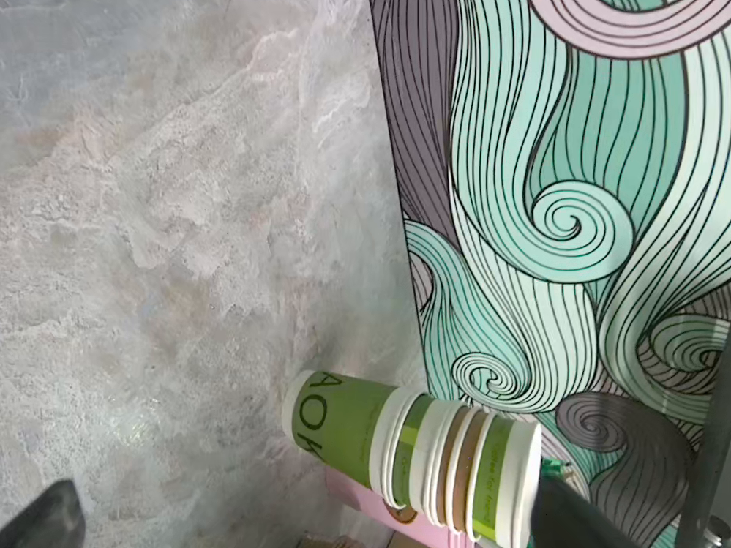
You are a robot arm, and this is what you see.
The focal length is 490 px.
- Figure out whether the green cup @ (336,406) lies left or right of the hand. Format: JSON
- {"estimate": "right"}
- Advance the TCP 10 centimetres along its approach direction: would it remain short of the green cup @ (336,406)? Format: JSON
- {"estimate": true}
